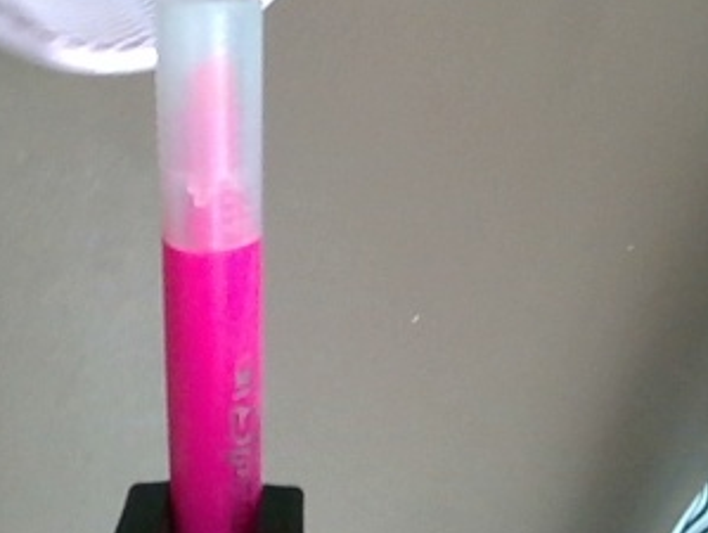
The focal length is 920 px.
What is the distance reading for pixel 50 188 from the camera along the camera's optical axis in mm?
318

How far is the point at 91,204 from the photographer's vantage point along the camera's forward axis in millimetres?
330

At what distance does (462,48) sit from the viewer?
366 mm

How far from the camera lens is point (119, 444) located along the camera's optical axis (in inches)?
16.28

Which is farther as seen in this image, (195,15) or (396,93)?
(396,93)

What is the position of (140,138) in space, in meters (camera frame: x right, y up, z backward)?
(-0.077, 0.046, -0.323)

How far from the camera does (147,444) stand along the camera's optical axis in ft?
1.384

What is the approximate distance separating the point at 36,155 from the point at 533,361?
317mm

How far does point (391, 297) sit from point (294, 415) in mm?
79

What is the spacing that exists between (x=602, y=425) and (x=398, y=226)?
0.886ft

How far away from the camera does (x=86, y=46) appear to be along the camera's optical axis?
194 mm

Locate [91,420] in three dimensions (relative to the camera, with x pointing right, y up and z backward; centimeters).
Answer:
(-11.5, -6.7, -39.6)

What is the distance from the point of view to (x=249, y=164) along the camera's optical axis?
0.440ft

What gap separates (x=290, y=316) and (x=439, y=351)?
0.330 feet

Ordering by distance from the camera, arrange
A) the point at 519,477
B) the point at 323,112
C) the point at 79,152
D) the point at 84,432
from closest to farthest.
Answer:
the point at 79,152, the point at 323,112, the point at 84,432, the point at 519,477

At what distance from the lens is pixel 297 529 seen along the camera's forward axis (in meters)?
0.144

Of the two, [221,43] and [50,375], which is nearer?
[221,43]

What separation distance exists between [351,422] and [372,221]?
13.0 centimetres

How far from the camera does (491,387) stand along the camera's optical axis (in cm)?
52.2

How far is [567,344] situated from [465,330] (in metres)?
0.083

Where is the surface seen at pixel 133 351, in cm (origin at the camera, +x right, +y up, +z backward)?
(-9.3, -3.6, -38.3)

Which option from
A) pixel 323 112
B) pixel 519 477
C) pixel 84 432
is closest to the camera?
pixel 323 112
